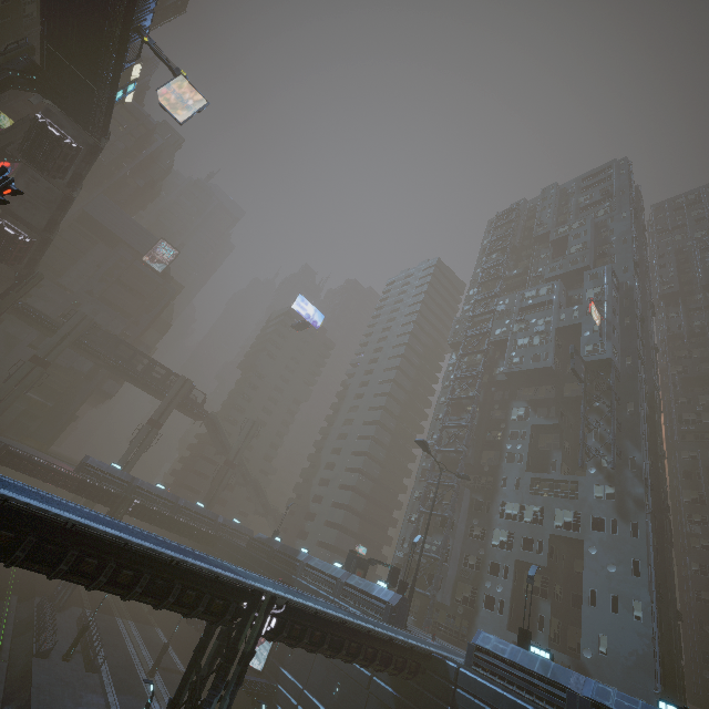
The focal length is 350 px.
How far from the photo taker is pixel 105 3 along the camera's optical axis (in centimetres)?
2359

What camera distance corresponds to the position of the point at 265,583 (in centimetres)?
1752

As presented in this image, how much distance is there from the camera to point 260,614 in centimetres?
1641

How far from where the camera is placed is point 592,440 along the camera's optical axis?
36.9m

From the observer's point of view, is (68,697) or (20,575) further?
(20,575)

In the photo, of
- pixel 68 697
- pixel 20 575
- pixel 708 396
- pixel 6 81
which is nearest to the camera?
pixel 68 697

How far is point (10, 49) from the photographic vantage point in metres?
28.1

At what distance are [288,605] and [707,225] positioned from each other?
9745cm

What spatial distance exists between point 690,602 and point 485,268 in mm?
52711

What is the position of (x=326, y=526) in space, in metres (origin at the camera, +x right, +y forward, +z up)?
(-4.46, 56.00, -27.21)

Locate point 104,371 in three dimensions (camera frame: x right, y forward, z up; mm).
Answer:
(-44704, 63438, -3073)

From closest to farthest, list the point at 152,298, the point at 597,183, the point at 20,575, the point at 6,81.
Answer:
the point at 6,81 → the point at 20,575 → the point at 597,183 → the point at 152,298

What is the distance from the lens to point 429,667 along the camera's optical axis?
858 inches

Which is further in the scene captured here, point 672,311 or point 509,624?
point 672,311

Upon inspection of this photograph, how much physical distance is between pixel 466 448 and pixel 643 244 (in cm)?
4413

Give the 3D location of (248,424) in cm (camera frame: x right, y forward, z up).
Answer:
(-1914, 6412, -1272)

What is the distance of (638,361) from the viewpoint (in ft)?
126

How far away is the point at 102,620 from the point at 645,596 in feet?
175

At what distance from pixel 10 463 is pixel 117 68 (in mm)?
38574

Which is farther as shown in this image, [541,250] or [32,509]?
[541,250]

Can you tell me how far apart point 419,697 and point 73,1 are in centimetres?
4966

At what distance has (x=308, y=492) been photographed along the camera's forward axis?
64562mm

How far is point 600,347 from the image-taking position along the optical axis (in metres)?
39.3
